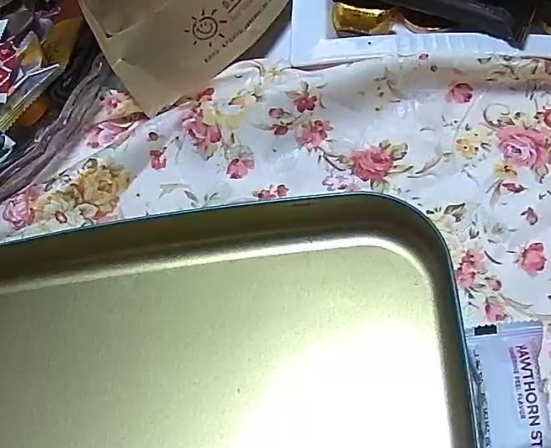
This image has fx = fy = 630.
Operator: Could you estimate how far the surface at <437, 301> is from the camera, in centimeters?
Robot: 27.2 centimeters
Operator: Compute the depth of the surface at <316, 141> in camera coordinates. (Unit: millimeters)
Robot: 336 millimeters
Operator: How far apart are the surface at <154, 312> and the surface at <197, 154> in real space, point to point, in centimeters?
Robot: 9.1 centimeters
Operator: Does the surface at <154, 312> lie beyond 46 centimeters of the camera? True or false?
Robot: false
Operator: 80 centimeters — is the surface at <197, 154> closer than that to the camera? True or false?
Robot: true
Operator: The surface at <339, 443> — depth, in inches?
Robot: 9.8 inches
